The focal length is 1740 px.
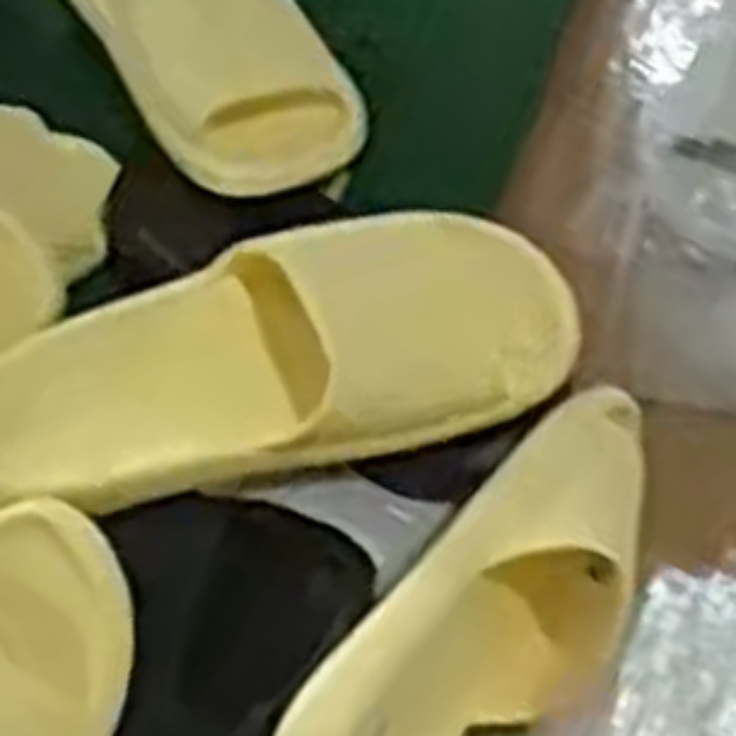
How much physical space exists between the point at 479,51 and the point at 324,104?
0.671 feet

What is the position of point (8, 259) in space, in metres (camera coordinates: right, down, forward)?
(-0.154, -0.048, 0.768)

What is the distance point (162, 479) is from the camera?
0.696 m

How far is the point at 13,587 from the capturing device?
66.8cm

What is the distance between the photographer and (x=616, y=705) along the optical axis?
2.225ft

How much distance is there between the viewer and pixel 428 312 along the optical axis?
0.701 metres

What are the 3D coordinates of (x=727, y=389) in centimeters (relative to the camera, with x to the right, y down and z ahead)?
(16.5, 1.0, 79.1)

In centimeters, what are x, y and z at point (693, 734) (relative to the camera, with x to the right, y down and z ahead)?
(12.3, 13.8, 66.3)

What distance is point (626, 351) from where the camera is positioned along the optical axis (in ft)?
2.733

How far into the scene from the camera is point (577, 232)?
0.862 m

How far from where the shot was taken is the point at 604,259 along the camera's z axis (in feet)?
2.808

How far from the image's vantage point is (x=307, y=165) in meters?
0.863

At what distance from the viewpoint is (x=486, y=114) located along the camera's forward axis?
1.034 meters
